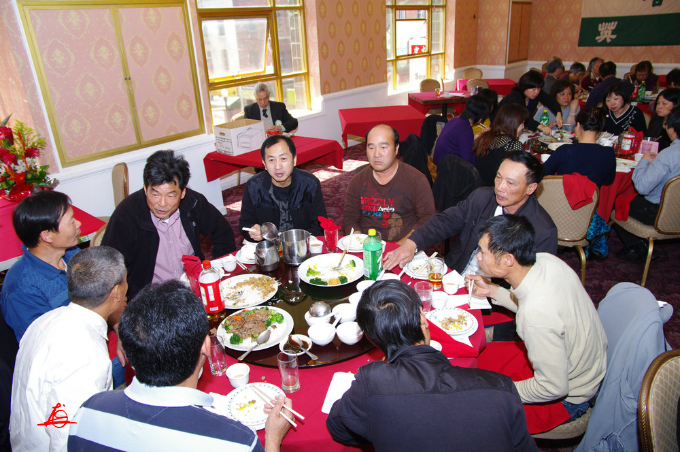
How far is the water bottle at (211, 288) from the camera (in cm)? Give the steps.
Endpoints: (206, 259), (216, 315)
True size ≈ 25.0 cm
Size in the image = sqrt((216 - 206)^2 + (315 - 259)^2) = 57 px
Focal length ≈ 450 px
Distance = focal length * true size / size in the image = 450 * 25.0 / 57 = 197.4 cm
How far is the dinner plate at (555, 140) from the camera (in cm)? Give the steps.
Endpoints: (538, 138), (572, 141)
True size ≈ 29.6 cm
Size in the image = sqrt((572 - 538)^2 + (141 - 138)^2) = 34 px
Distance = focal length * true size / size in the image = 450 * 29.6 / 34 = 391.8 cm
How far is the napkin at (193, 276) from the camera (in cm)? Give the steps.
Endpoints: (189, 255), (199, 296)
True size ≈ 19.7 cm
Size in the image = sqrt((199 - 189)^2 + (296 - 255)^2) = 42 px
Distance = focal length * true size / size in the image = 450 * 19.7 / 42 = 211.1 cm
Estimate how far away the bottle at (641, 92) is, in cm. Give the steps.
Endpoints: (642, 81), (639, 101)
True size ≈ 30.5 cm
Size in the image = sqrt((642 - 639)^2 + (101 - 81)^2) = 20 px
Distance = focal length * true size / size in the image = 450 * 30.5 / 20 = 686.2 cm
